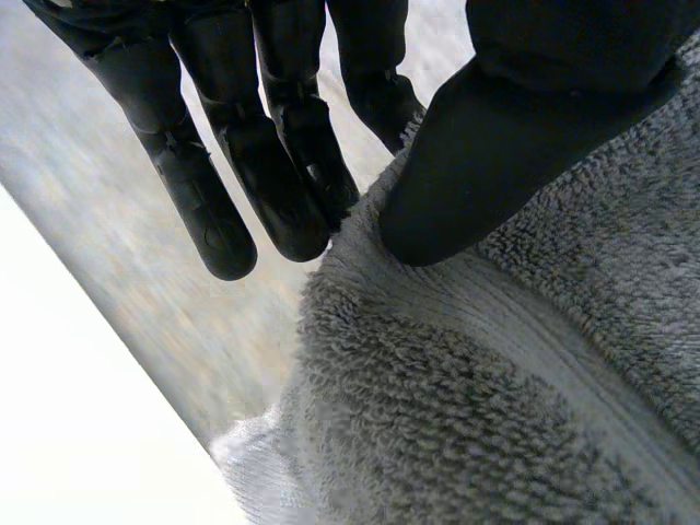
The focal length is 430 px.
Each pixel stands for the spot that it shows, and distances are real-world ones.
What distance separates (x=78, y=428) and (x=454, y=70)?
856 millimetres

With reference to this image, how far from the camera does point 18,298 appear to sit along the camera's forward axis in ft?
2.24

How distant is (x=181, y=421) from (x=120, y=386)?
0.364 feet

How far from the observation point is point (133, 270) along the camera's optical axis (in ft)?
2.41

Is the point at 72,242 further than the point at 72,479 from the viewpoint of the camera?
Yes

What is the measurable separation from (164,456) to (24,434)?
209mm

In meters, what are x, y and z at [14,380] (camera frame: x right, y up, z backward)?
(-0.516, -0.175, -0.652)

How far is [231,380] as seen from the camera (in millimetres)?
699

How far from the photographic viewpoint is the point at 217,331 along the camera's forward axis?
0.71 metres

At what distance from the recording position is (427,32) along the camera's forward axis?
771mm

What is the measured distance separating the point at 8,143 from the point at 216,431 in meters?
0.65

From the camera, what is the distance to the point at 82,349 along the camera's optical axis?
27.13 inches

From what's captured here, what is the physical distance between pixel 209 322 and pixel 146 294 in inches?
4.80

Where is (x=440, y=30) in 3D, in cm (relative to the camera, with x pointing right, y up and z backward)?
(16.1, 42.7, -77.1)

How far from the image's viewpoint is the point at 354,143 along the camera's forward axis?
0.75 meters

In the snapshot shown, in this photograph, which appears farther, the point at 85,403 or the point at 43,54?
the point at 43,54

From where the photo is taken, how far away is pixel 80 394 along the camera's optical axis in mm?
668

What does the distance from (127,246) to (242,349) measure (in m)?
0.27

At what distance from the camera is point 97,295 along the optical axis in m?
0.73

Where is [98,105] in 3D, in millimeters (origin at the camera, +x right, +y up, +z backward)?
(-463, 296, -782)

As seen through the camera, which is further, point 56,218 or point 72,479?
point 56,218
